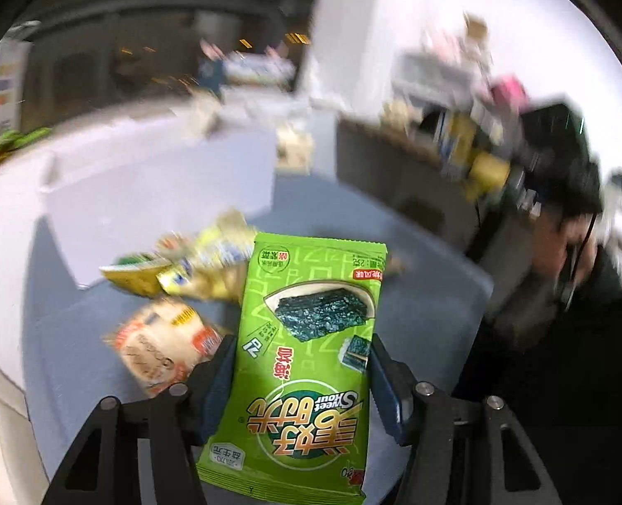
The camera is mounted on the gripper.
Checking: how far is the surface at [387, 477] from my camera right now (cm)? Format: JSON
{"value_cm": 12.6}
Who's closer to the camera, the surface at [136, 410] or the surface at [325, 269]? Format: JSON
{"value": "surface at [136, 410]"}
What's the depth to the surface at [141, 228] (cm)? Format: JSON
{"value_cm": 22.8}
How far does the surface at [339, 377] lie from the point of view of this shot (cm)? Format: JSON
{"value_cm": 9.5}
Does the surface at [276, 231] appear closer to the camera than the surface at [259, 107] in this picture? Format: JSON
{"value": true}
